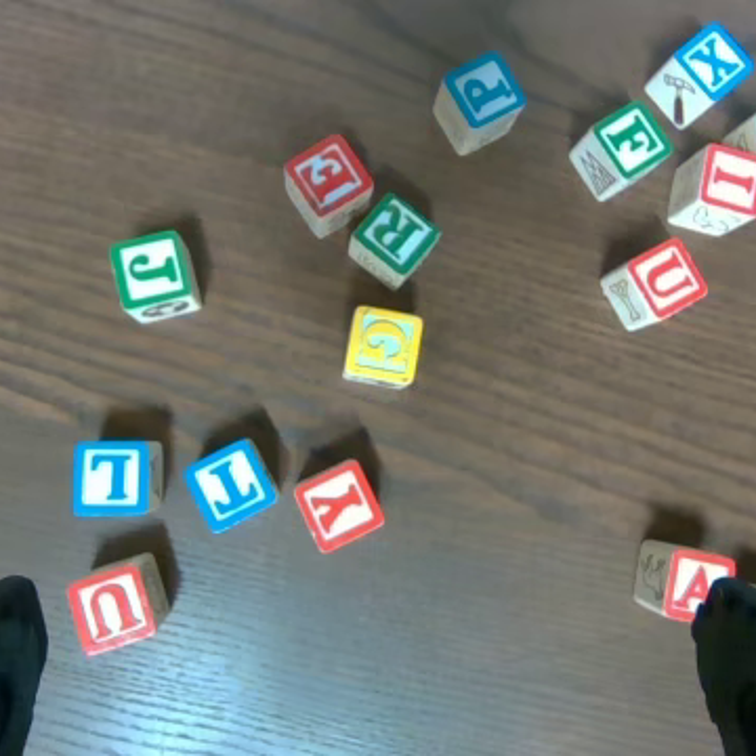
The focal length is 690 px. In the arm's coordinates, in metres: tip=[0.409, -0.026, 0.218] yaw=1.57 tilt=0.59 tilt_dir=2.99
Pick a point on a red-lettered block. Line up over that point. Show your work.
Red-lettered block: pixel (339, 502)
Spot straight below the gripper: (314, 515)
Offset right in the picture ≈ 0.010 m
Offset up in the picture ≈ 0.005 m
Picture right, in the arm's axes = (cos(yaw), sin(yaw)) = (cos(1.57), sin(1.57)) = (0.001, 1.000)
Picture up, in the arm's axes = (-sin(yaw), cos(yaw)) = (-1.000, 0.001)
Move = offset right × picture right + offset up × picture up = 0.010 × (0.001, 1.000) + 0.005 × (-1.000, 0.001) = (-0.005, 0.010) m
New position = tip + move = (0.409, -0.026) + (-0.005, 0.010) = (0.404, -0.016) m
Length of the move = √((-0.005)² + 0.010²) = 0.011 m
Lined up before moving (within 0.02 m)? 0.011 < 0.02, so yes
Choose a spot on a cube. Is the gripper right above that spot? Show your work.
Cube: pixel (710, 66)
Spot straight below the gripper: (314, 515)
Offset right in the picture ≈ 0.182 m
Offset up in the picture ≈ 0.208 m
Picture right, in the arm's axes = (cos(yaw), sin(yaw)) = (cos(1.57), sin(1.57)) = (0.001, 1.000)
Picture up, in the arm's axes = (-sin(yaw), cos(yaw)) = (-1.000, 0.001)
Move = offset right × picture right + offset up × picture up = 0.182 × (0.001, 1.000) + 0.208 × (-1.000, 0.001) = (-0.208, 0.182) m
New position = tip + move = (0.409, -0.026) + (-0.208, 0.182) = (0.201, 0.156) m
Length of the move = √((-0.208)² + 0.182²) = 0.276 m
Lined up (within 0.02 m)? 0.276 ≥ 0.02, so no
